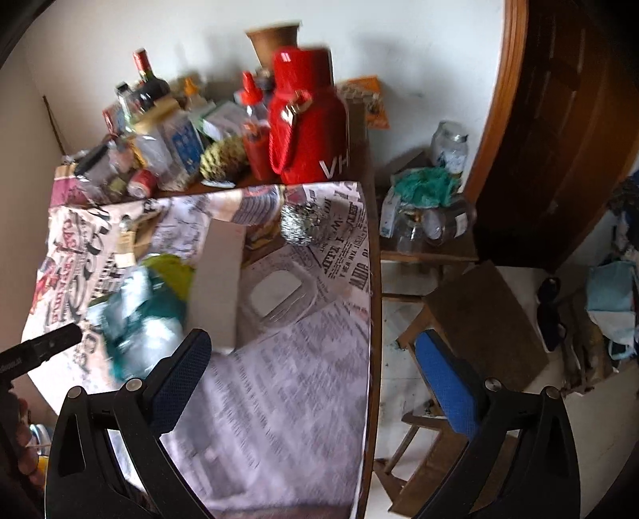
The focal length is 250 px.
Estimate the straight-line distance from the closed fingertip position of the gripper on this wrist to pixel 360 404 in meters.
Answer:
0.096

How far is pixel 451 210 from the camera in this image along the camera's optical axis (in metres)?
0.465

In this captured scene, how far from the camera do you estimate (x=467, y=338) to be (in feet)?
1.408

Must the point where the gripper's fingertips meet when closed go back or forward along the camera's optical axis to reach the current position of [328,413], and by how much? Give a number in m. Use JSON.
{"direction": "forward", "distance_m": 0.043}

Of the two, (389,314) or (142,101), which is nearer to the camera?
(142,101)

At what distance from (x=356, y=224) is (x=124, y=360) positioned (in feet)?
0.889

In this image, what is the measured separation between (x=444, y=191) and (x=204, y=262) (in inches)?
18.13

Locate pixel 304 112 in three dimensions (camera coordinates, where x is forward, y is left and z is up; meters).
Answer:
(0.196, 0.008, 0.139)

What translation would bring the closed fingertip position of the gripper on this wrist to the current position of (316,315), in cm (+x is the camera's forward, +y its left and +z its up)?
(9.0, -0.2, -1.0)

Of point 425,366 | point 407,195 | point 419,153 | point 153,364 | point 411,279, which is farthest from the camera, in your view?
point 411,279

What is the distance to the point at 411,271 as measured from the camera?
0.927m

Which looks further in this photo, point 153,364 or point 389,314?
point 389,314

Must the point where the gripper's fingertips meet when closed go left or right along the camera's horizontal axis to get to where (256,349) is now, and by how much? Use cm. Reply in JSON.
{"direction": "left", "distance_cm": 5.1}

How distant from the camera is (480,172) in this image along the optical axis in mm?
569

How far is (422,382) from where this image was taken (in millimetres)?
777

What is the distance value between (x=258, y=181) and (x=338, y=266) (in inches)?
7.35

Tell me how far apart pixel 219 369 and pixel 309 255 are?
14.5cm

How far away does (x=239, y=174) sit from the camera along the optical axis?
342 millimetres

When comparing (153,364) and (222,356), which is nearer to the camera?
(153,364)

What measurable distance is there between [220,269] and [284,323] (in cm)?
8.2

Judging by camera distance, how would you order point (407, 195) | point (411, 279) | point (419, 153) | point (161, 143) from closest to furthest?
point (161, 143) → point (407, 195) → point (419, 153) → point (411, 279)

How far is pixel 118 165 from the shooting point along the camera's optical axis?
0.338 meters

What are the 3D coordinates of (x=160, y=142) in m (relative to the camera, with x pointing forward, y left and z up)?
(0.279, 0.224, 0.179)

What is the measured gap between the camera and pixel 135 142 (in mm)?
278

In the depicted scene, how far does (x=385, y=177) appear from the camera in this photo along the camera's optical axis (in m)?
0.684

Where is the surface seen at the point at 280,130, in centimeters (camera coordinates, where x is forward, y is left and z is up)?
(23.1, 3.4, 14.1)

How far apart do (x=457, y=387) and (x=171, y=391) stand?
10.5cm
